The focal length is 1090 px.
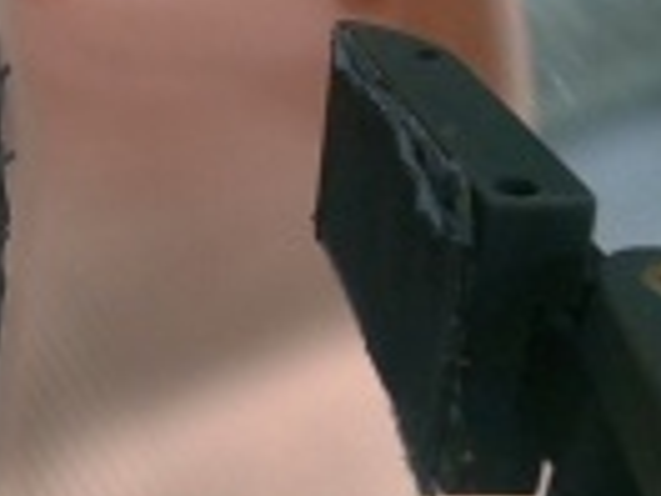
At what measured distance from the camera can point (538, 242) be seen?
0.08 meters

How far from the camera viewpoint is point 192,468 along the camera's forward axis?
0.18 meters

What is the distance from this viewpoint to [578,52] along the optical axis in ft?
0.86

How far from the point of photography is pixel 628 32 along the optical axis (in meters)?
0.27

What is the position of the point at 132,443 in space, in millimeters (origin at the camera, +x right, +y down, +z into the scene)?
(-32, 31, 177)

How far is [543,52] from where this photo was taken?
0.26 m

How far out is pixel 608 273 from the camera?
81 millimetres

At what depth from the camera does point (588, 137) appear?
0.827 feet

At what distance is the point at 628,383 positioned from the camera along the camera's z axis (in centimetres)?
7.4

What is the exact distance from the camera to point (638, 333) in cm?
7.5
